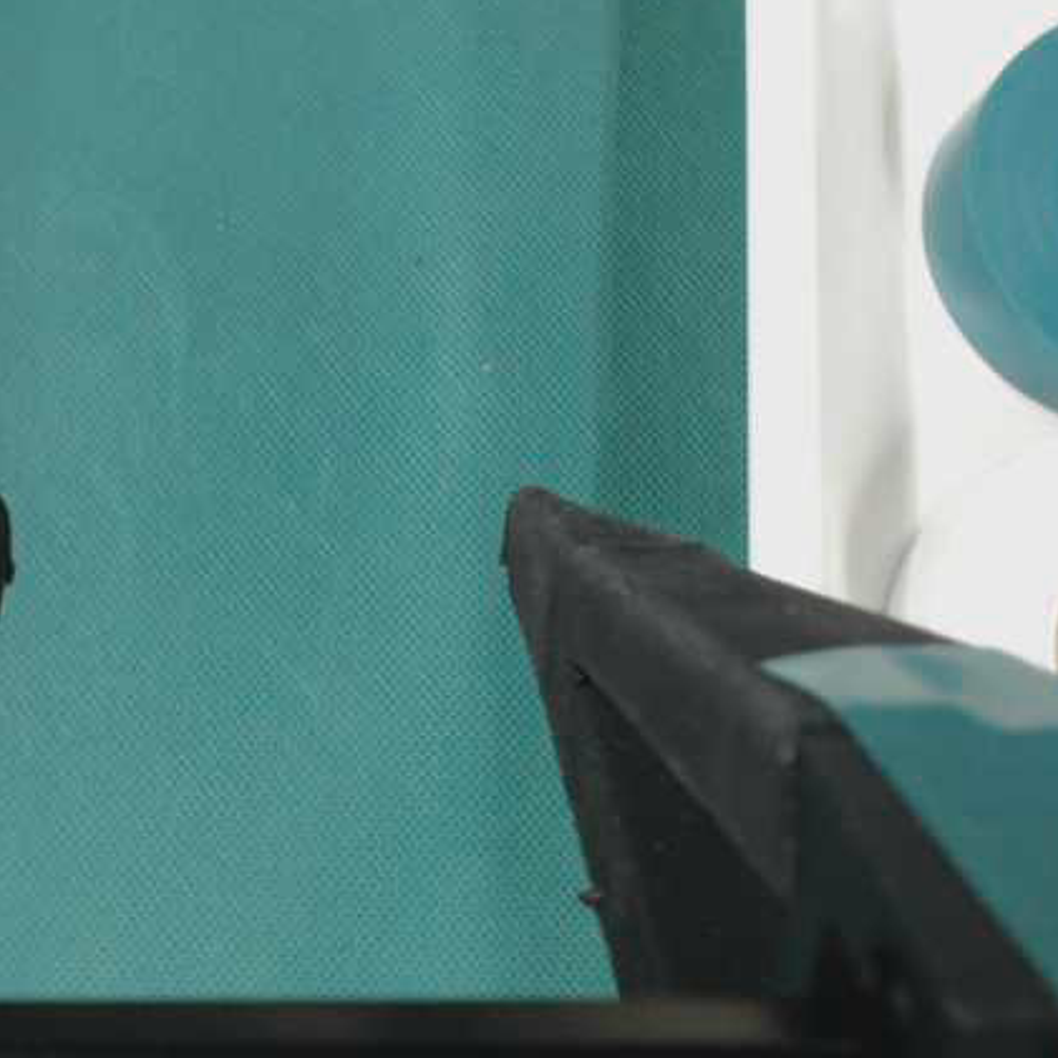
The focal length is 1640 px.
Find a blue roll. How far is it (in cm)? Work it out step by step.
Location: (1026, 177)
Endpoints: (1023, 51), (1023, 391)
Size in pixels = 391 - 51 = 340 px
Physical size ≈ 5.9 cm
Depth = focal length * physical size / size in pixels = 1640 * 5.9 / 340 = 28.5 cm
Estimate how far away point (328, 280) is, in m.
0.28
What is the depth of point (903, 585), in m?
0.27
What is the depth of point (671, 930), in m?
0.12
